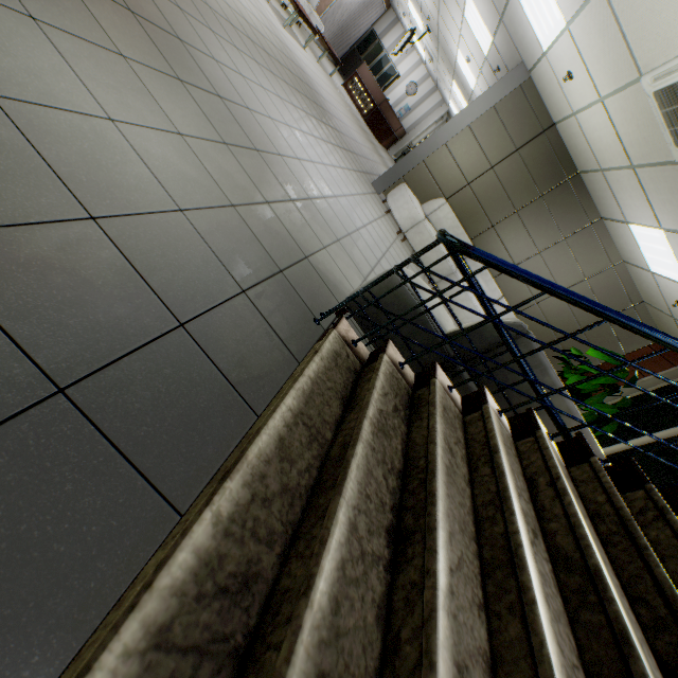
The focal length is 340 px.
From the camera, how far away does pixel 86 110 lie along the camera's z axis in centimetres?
152

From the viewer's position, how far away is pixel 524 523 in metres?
1.37

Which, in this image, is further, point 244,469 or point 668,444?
point 668,444

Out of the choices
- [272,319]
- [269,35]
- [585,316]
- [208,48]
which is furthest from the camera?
[585,316]

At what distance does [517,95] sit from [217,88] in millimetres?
5912

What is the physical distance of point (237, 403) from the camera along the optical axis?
1.41m

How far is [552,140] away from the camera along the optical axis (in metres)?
6.34

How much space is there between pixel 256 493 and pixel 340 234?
3.15m

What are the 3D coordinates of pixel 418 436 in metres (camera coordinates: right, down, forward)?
(0.39, 0.48, 1.67)

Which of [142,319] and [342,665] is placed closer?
[342,665]

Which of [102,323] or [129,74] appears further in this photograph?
[129,74]

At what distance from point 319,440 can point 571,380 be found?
6.02m

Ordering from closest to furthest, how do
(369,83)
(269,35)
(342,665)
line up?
1. (342,665)
2. (269,35)
3. (369,83)

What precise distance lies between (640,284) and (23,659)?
9012mm

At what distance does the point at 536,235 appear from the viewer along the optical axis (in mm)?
7020

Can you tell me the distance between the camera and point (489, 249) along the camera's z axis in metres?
7.34

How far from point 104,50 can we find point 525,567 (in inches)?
122

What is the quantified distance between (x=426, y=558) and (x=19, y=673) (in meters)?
0.97

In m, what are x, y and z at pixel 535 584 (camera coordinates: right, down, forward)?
(0.65, 0.81, 1.12)

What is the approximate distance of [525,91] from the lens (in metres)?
6.16

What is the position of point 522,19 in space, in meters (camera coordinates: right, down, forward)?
(2.82, -4.90, 5.20)

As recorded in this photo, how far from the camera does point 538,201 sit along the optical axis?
22.2 ft

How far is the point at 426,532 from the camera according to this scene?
1.14m
